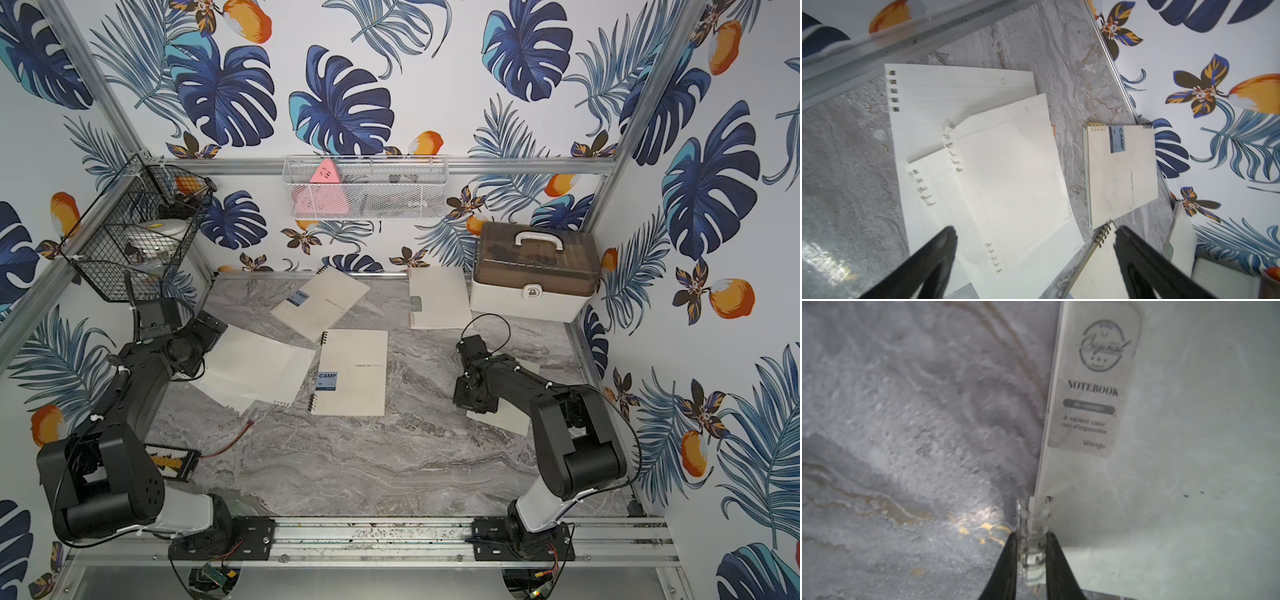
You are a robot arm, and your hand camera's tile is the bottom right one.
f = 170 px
1. Sideways and up-down adjustment to point the claw at the white notebook located at 1164,456? Use a full sentence.
To face the white notebook located at 1164,456 head-on, the hand should translate 0.064 meters right and 0.047 meters up.
2. What is the forward (approach-axis) distance from the jaw tips to the white notebook located at 1164,456? Use a full sentence.
The fingertips would draw even with the white notebook located at 1164,456 after a forward move of 0.010 meters.
